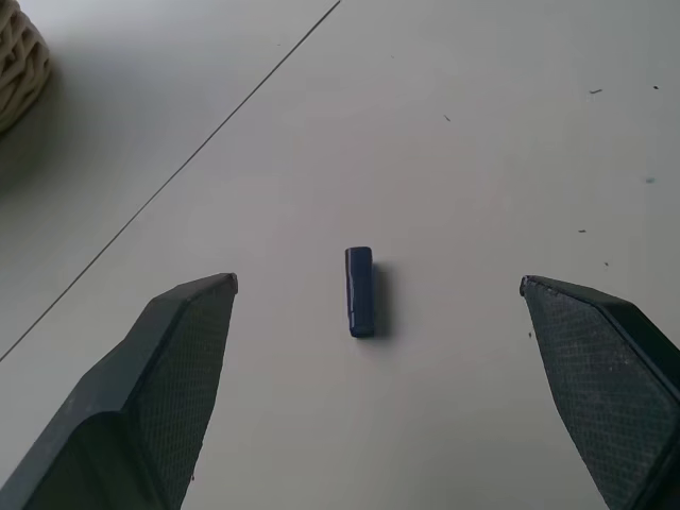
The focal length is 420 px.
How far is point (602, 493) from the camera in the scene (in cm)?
7.2

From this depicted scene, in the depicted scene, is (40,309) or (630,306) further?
(40,309)

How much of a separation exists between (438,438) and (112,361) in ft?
0.291

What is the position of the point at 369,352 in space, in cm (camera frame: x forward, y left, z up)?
(14.2, -1.0, -3.2)

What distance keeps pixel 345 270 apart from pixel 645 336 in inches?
4.01

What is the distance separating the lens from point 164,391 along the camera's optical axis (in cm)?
6.4

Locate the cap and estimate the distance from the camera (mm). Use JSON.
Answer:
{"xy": [359, 291], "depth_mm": 150}

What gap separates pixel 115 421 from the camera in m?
0.056

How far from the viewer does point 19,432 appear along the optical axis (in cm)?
14.3

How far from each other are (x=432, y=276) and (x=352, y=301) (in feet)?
0.105

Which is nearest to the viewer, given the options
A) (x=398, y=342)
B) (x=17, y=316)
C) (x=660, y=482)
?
(x=660, y=482)

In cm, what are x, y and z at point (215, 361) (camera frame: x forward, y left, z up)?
(8.6, 2.6, -2.2)

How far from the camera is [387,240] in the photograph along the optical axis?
0.548 ft

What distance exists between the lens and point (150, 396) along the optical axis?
0.060 meters

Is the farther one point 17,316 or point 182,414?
point 17,316

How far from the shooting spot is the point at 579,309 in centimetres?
7.9

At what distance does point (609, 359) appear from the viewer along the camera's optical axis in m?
0.070
